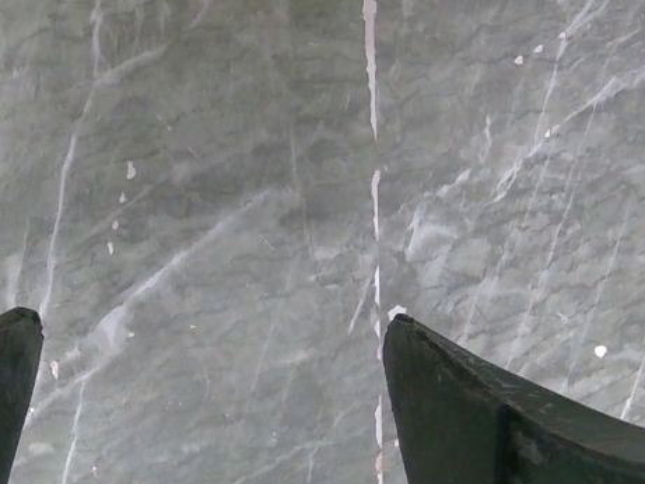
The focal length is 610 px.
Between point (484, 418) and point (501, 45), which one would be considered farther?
point (501, 45)

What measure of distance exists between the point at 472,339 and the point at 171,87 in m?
0.173

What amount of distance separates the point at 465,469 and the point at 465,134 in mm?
195

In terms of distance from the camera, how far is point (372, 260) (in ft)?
0.867

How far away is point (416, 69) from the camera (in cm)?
26.0

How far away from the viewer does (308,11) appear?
0.789 ft

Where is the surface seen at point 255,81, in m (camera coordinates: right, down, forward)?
(-0.027, -0.063, 0.236)

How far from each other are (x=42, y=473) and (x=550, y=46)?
0.920 feet

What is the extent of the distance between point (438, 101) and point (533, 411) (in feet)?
0.640

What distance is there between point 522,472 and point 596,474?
0.017m

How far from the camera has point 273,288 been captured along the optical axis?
250mm

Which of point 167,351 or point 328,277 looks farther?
point 328,277

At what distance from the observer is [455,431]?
105mm

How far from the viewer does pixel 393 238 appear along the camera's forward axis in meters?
0.266

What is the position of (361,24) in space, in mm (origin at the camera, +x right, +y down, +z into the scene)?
(15, -88, 249)

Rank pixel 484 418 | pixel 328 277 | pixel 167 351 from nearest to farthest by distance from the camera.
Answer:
1. pixel 484 418
2. pixel 167 351
3. pixel 328 277

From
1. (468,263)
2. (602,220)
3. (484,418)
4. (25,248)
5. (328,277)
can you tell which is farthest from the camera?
(602,220)

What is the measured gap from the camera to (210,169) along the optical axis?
0.234 metres

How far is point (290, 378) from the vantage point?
257 mm

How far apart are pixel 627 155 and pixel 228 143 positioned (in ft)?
0.625

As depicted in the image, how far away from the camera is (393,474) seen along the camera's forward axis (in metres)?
0.282

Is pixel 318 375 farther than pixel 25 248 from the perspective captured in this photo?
Yes

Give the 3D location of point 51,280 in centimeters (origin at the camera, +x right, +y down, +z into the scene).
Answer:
(-10.3, 1.5, 21.7)
